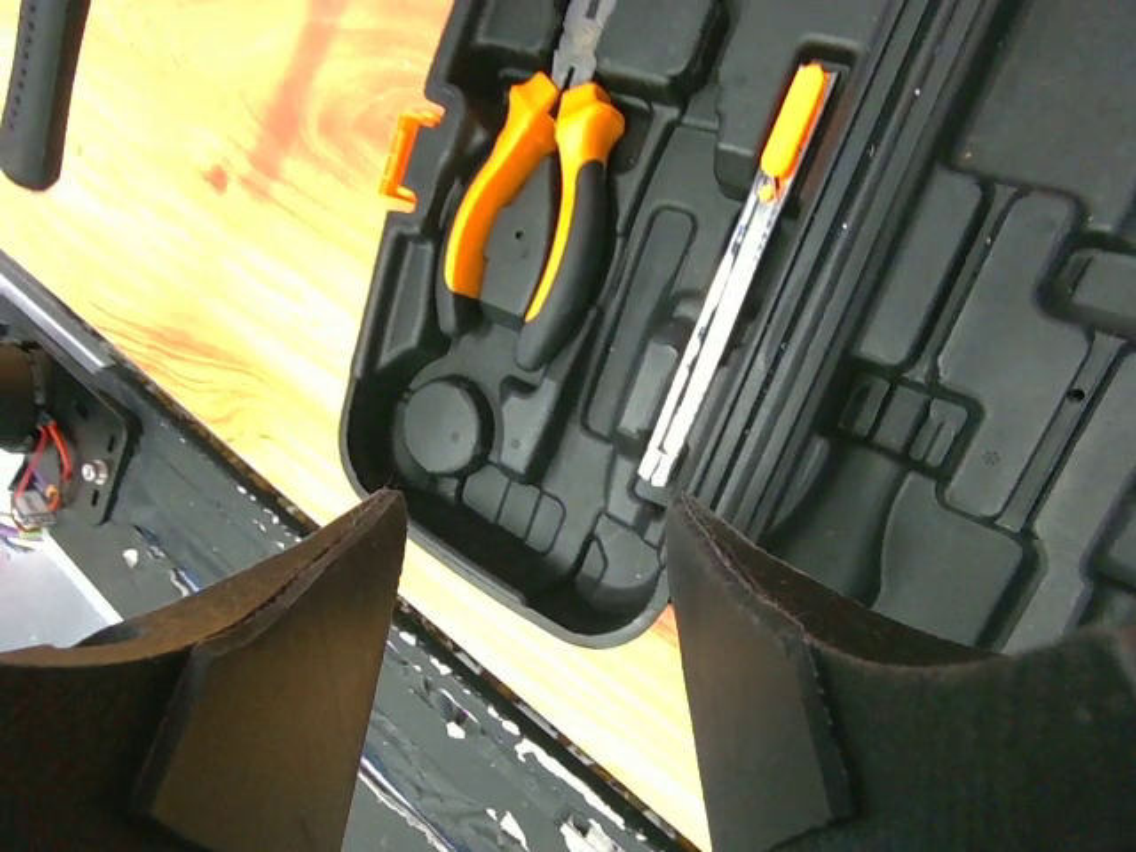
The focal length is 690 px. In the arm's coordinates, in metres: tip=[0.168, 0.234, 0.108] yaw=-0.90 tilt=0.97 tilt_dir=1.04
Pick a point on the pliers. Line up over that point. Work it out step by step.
Pliers: pixel (586, 128)
Spot straight below the gripper: (650, 486)
Offset right in the image ≈ -0.019 m
Offset up in the image ≈ 0.112 m
Image right, in the arm's axes = (cos(yaw), sin(yaw)) = (cos(-0.90), sin(-0.90)) = (0.622, -0.783)
Image up, in the arm's axes = (-sin(yaw), cos(yaw)) = (0.783, 0.622)
Move = offset right * image right + offset up * image up = -0.019 * (0.622, -0.783) + 0.112 * (0.783, 0.622) = (0.076, 0.085) m
Target = tip + move = (0.168, 0.234) + (0.076, 0.085) = (0.244, 0.319) m
Distance to move = sqrt(0.076^2 + 0.085^2) = 0.114 m
Already lined up (within 0.02 m)? 0.114 >= 0.02, so no
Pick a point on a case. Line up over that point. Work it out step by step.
Case: pixel (916, 425)
Spot straight below the gripper: (650, 486)
Offset right in the image ≈ 0.073 m
Offset up in the image ≈ 0.018 m
Image right, in the arm's axes = (cos(yaw), sin(yaw)) = (cos(-0.90), sin(-0.90)) = (0.622, -0.783)
Image up, in the arm's axes = (-sin(yaw), cos(yaw)) = (0.783, 0.622)
Move = offset right * image right + offset up * image up = 0.073 * (0.622, -0.783) + 0.018 * (0.783, 0.622) = (0.059, -0.046) m
Target = tip + move = (0.168, 0.234) + (0.059, -0.046) = (0.227, 0.188) m
Distance to move = sqrt(0.059^2 + (-0.046)^2) = 0.075 m
Already lined up (within 0.02 m)? 0.075 >= 0.02, so no
